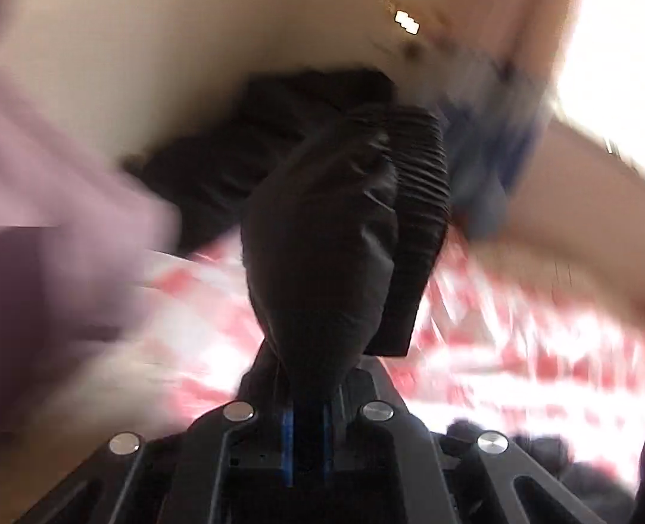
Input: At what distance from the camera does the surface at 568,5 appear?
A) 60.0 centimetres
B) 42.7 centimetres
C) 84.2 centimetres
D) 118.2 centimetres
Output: A
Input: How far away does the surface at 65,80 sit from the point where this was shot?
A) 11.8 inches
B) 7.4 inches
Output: A
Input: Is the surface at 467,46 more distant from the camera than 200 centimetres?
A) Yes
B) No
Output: B
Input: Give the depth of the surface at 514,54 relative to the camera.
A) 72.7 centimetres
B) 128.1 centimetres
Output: A
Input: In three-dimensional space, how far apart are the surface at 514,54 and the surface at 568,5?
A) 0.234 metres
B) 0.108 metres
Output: A
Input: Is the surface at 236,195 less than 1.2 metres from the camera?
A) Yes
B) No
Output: A
